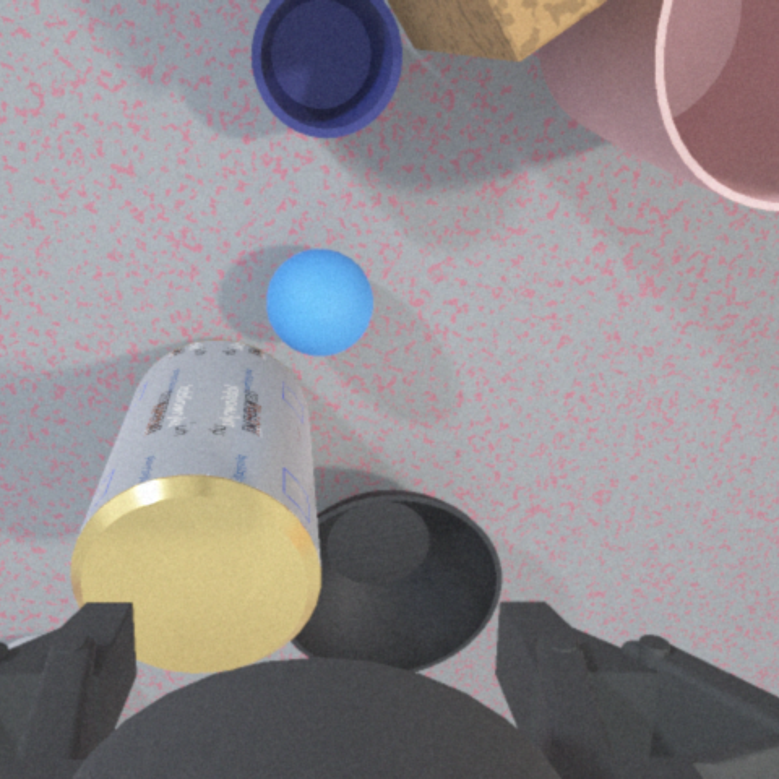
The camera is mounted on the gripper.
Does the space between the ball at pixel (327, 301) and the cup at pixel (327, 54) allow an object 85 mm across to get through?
no
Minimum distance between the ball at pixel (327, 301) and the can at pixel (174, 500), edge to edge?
13 mm
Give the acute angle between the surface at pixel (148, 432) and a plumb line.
0°
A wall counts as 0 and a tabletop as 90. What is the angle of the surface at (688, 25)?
90°
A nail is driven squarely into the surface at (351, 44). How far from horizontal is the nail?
90°
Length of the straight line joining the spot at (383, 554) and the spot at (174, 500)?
169 mm
